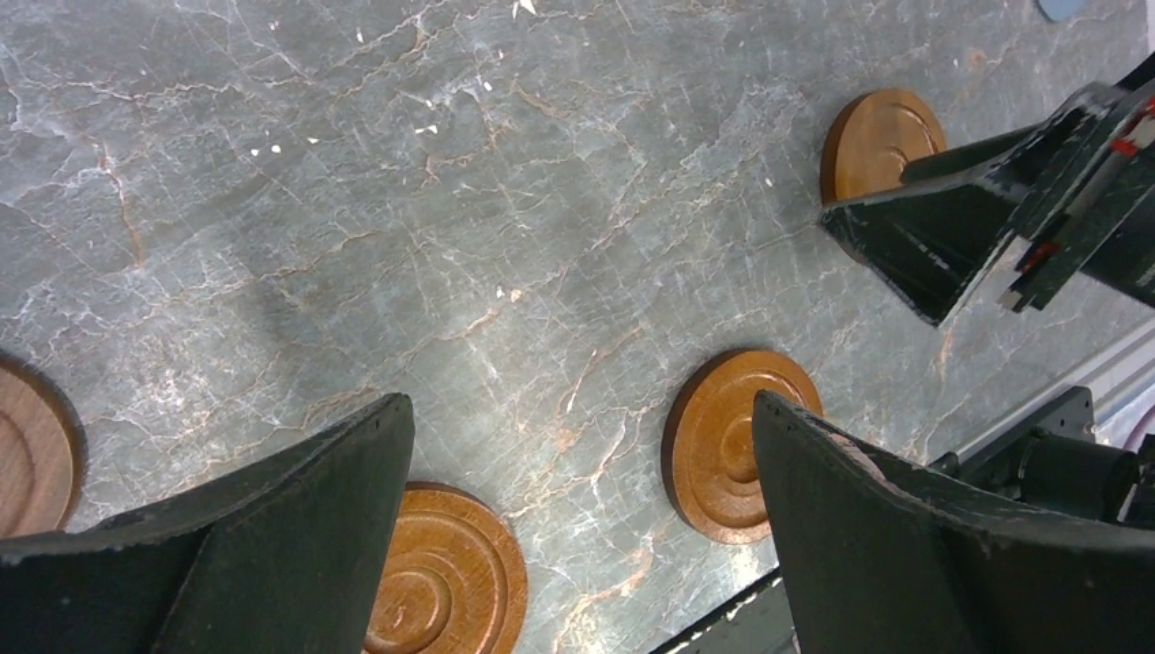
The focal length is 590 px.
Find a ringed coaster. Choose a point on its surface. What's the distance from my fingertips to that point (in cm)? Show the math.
Where the fingertips would meet: at (579, 402), depth ≈ 14.9 cm
Ringed coaster: at (707, 442), depth ≈ 31.6 cm
Ahead = object depth - fingertip depth = 31.6 - 14.9 = 16.7 cm
Right of the fingertips ≈ 6.7 cm
Down from the fingertips ≈ 4.2 cm
Distance = sqrt(ahead^2 + right^2 + down^2) = sqrt(16.7^2 + 6.7^2 + 4.2^2) = 18.5 cm
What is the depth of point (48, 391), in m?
0.19
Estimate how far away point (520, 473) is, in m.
0.28
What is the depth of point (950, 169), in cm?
32.1
